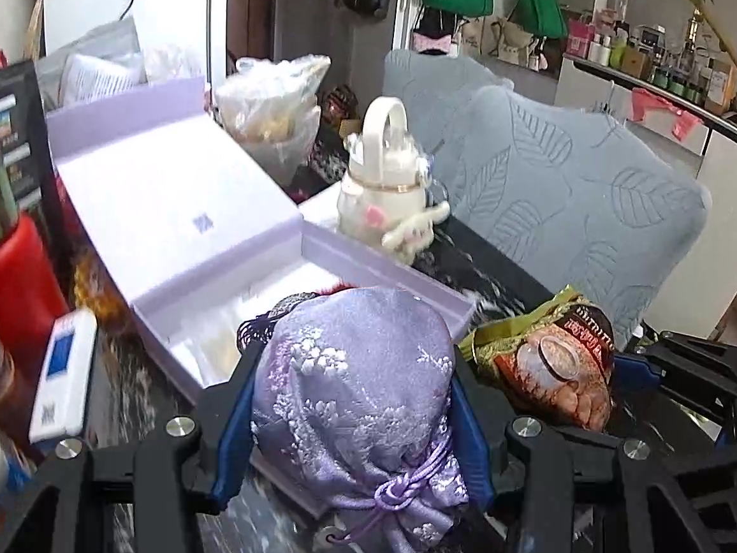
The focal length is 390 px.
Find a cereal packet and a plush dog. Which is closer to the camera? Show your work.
Cereal packet: pixel (549, 367), depth ≈ 11.6 cm
Plush dog: pixel (410, 233), depth ≈ 39.4 cm
Comparison: 11.6 < 39.4
Answer: cereal packet
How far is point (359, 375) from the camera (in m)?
0.089
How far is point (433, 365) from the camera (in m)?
0.097
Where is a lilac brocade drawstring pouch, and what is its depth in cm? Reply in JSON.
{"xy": [357, 392], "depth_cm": 8.6}
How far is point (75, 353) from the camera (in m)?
0.225
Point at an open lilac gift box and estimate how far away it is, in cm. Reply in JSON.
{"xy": [383, 265], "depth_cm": 39.7}
